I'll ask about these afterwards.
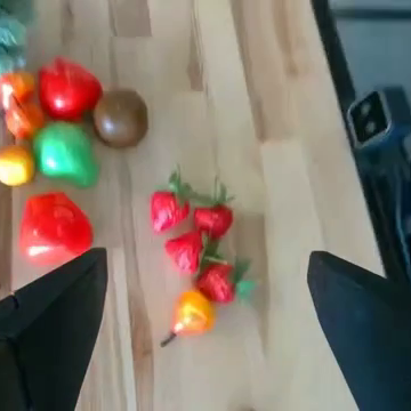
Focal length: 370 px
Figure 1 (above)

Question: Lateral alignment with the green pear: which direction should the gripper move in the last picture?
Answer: Left

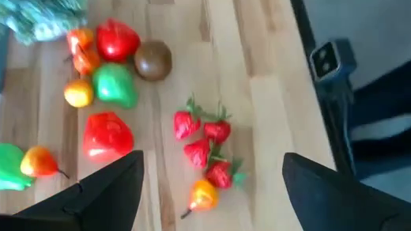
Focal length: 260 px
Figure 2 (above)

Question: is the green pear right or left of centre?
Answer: Left

